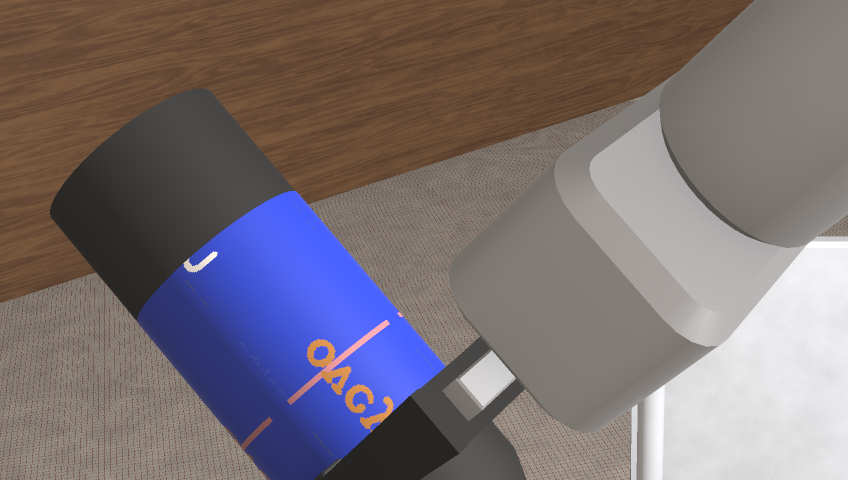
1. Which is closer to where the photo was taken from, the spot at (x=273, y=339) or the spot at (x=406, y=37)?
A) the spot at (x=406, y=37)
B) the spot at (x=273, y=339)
B
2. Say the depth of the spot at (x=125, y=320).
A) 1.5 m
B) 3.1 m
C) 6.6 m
B
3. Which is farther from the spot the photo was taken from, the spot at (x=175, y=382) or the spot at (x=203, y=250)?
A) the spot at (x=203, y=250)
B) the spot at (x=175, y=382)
B
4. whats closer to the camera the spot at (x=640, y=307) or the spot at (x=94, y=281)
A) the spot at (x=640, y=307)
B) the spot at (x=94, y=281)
A
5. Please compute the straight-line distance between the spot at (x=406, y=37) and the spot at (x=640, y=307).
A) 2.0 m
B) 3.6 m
B
